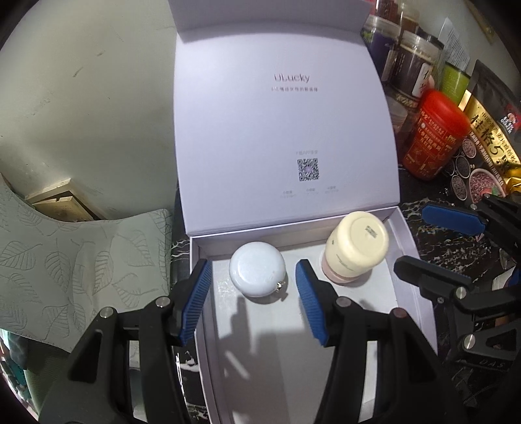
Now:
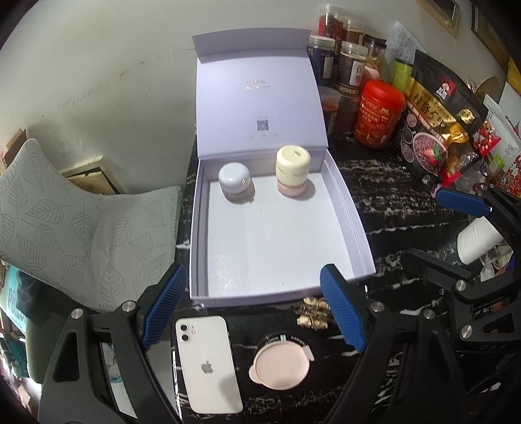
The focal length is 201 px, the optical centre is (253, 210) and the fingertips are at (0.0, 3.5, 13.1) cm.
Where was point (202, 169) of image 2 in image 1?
[197, 248]
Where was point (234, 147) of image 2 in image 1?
[257, 214]
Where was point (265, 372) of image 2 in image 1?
out of view
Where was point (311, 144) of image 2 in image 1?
[380, 202]
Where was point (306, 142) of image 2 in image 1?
[375, 199]
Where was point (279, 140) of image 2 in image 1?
[337, 198]
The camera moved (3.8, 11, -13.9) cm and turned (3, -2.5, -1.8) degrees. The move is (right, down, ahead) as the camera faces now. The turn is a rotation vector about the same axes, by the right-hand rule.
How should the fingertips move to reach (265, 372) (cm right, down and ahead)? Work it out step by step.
Same point in image 1: out of view, so can't triangulate
Depth by eye ≈ 15.0 cm
Right of the camera ≈ 1.2 cm
Down from the camera ≈ 16.1 cm
From the fingertips = (right, down, depth) − fingertips = (1.2, 16.1, 15.0) − (0.0, 3.5, 13.1) = (1.2, 12.6, 1.9) cm
Would the fingertips close on that exact spot? no
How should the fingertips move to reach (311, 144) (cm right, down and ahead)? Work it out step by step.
Same point in image 1: (380, 202)
Lens distortion: too large to triangulate
Depth by eye ≈ 30.2 cm
Right of the camera ≈ 9.4 cm
Down from the camera ≈ -10.5 cm
From the fingertips = (right, down, depth) − fingertips = (9.4, -10.5, 30.2) − (0.0, 3.5, 13.1) = (9.4, -14.0, 17.1) cm
Would the fingertips close on that exact spot? no
